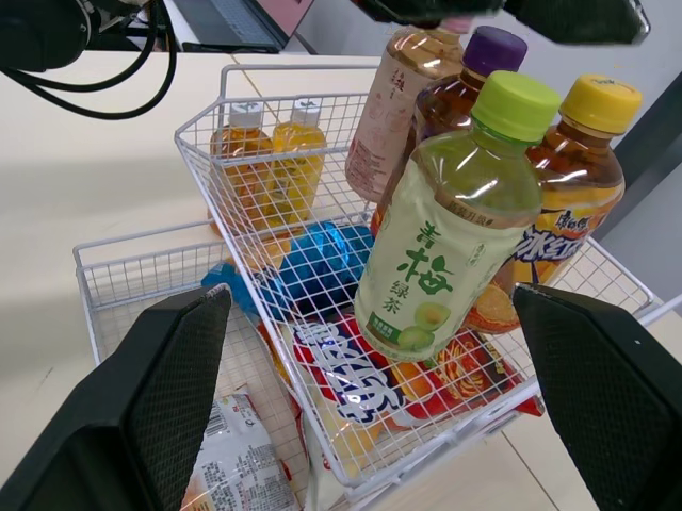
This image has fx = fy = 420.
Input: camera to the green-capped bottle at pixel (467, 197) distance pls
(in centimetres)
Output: Roughly 17.5 cm
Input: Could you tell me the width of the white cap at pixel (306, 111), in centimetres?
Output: Roughly 2.6 cm
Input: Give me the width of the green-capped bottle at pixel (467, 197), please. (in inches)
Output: Roughly 2.4 in
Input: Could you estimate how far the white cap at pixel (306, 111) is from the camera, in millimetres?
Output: Roughly 399 mm
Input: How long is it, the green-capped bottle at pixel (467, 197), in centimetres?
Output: Roughly 16.1 cm
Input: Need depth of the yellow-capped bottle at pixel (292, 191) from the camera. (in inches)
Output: Roughly 16.5 in
